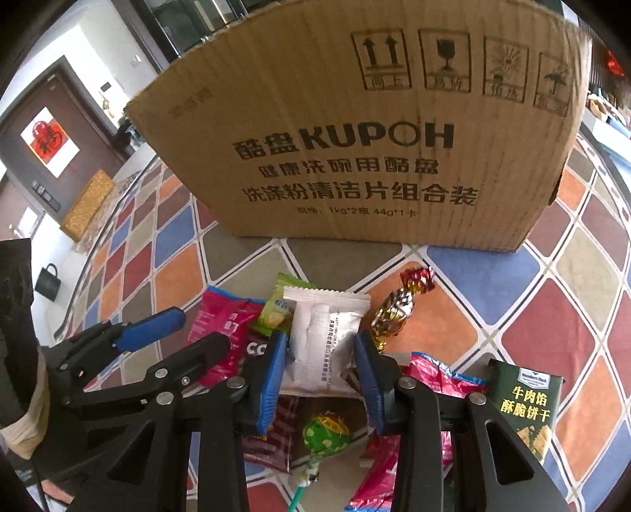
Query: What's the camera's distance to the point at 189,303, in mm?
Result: 196 millimeters
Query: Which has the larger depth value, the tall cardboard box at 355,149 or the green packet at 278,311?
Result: The green packet
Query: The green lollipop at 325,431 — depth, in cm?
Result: 9.8 centimeters
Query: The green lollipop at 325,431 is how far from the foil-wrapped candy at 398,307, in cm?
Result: 7.2 centimeters
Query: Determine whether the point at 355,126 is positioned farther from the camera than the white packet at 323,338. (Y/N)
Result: N
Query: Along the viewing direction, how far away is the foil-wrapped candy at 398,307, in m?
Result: 0.117 meters
